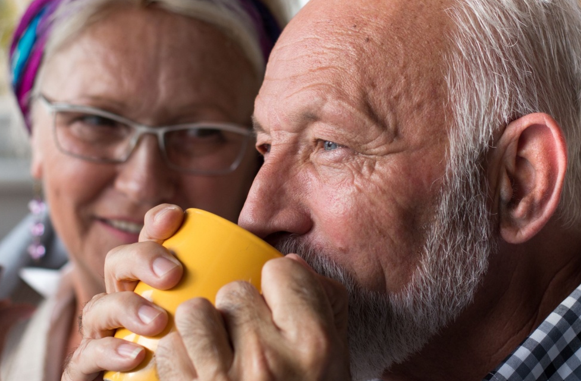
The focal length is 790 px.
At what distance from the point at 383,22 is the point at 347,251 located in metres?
0.23

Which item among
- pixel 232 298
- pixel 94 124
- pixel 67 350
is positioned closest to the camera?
pixel 232 298

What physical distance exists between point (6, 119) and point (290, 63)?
68.3 inches

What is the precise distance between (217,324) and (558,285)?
43 centimetres

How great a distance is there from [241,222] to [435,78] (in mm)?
240

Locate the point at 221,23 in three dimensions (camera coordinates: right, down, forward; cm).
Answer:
(-11, -26, 123)

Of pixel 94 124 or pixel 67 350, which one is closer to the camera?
pixel 94 124

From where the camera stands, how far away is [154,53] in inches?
46.8

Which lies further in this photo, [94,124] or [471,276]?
[94,124]

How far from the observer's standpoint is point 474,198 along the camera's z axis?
0.80 meters

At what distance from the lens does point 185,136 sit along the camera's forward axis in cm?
123

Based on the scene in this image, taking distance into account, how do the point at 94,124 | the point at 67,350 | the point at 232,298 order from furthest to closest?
the point at 67,350
the point at 94,124
the point at 232,298

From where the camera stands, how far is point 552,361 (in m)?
0.82

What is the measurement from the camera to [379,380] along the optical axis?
110cm

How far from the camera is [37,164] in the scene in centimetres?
137

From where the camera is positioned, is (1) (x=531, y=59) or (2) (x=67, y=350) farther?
(2) (x=67, y=350)

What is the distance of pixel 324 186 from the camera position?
806 millimetres

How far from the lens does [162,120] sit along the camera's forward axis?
47.4 inches

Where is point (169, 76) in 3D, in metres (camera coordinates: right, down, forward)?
(-0.18, -0.17, 1.19)

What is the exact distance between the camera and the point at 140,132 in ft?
3.94

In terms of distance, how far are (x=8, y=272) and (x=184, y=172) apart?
50 cm

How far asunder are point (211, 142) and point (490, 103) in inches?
21.9

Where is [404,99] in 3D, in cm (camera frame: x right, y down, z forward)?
(11, -9, 78)
